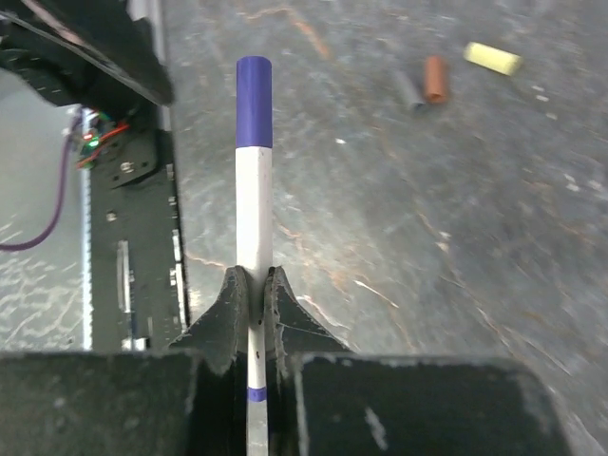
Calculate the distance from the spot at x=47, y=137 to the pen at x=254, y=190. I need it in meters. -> 0.480 m
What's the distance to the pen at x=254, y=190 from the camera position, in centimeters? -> 13.6 cm
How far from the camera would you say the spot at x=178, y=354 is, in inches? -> 1.3 in
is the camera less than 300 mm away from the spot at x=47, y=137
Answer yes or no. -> no
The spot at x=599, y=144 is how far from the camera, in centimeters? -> 25.4 cm
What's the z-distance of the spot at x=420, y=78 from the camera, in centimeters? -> 30.8 cm
